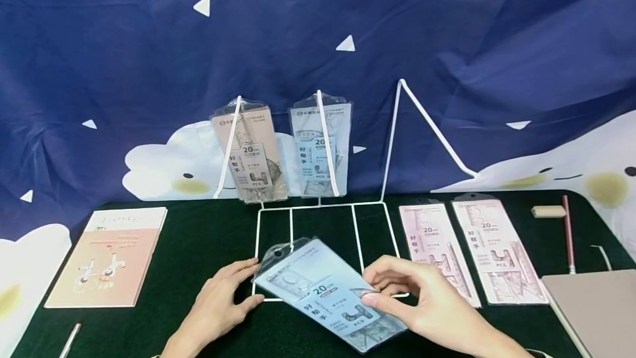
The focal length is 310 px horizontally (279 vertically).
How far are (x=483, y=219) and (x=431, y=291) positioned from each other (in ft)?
1.103

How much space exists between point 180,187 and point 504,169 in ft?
1.975

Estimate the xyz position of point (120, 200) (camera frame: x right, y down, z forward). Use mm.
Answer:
(-483, 58, 719)

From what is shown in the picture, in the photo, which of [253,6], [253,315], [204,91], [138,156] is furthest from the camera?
[138,156]

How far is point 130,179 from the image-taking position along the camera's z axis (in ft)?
2.035

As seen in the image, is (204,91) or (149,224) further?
(149,224)

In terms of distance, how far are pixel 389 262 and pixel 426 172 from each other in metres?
0.271

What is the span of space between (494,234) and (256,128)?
18.18 inches

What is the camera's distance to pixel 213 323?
41.4 cm

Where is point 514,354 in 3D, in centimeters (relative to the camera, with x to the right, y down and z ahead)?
(19.1, 19.2, 31.7)

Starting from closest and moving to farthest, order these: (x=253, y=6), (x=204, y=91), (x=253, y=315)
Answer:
1. (x=253, y=6)
2. (x=204, y=91)
3. (x=253, y=315)

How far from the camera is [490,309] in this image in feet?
1.628

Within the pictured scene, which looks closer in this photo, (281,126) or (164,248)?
(281,126)

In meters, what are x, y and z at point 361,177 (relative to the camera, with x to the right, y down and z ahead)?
(0.084, -0.002, 0.624)

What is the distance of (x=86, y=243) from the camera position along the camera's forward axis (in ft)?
1.998

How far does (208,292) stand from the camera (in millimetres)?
455

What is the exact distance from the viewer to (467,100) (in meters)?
0.464

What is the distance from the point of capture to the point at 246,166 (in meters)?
0.514

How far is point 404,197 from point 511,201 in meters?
0.196

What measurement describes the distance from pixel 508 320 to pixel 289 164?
445mm

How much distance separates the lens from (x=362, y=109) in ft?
1.632

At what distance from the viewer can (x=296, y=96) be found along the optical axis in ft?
1.558

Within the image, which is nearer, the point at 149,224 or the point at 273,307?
the point at 273,307
